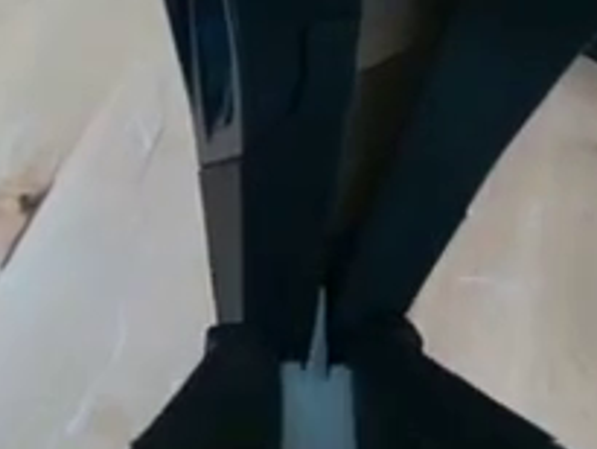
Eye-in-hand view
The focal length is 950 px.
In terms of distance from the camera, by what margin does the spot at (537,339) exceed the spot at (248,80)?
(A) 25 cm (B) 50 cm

(A) 25 cm

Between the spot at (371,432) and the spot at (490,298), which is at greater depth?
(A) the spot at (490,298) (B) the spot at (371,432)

(A) the spot at (490,298)

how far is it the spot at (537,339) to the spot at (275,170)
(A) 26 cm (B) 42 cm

(A) 26 cm

